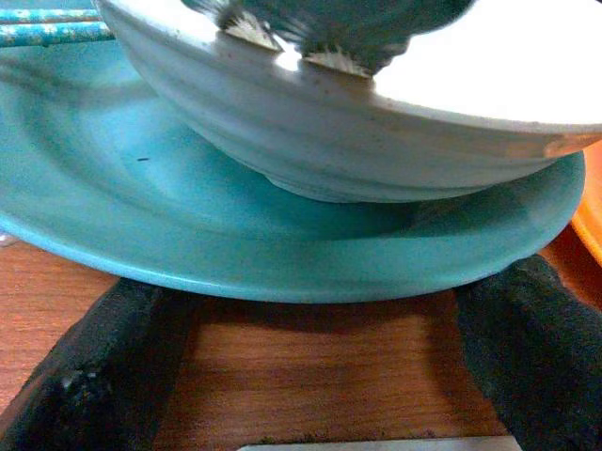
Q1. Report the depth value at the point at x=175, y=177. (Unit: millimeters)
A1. 113 mm

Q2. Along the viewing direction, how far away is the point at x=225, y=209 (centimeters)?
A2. 10.8 cm

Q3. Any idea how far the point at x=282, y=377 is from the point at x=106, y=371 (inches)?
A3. 1.9 in

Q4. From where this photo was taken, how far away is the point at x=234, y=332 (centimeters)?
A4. 10.0 cm

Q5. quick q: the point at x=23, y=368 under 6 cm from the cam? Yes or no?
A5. no

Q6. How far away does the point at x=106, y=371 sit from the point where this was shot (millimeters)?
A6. 57 mm

